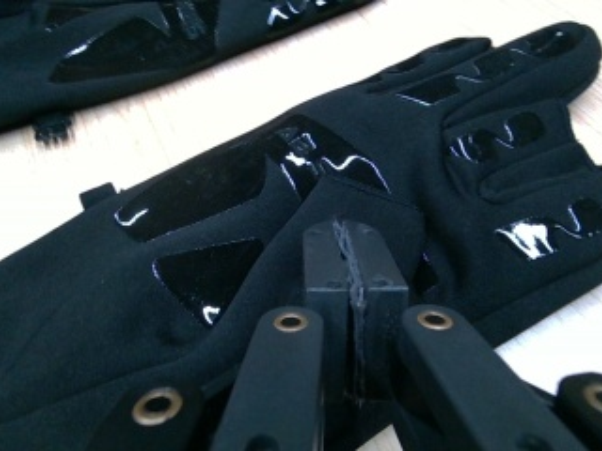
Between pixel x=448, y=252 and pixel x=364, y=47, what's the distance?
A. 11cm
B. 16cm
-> A
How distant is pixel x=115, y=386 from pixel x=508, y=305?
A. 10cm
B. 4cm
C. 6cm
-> A
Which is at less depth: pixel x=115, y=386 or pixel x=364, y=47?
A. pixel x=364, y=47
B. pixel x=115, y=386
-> B
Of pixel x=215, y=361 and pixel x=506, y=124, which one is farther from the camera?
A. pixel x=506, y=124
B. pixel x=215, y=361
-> A
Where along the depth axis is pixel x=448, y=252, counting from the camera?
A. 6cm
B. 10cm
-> B
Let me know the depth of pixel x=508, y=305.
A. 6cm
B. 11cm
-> B
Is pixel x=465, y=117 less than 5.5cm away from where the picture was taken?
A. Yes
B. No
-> B
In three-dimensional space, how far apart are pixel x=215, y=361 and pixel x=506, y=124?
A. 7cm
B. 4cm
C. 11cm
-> C
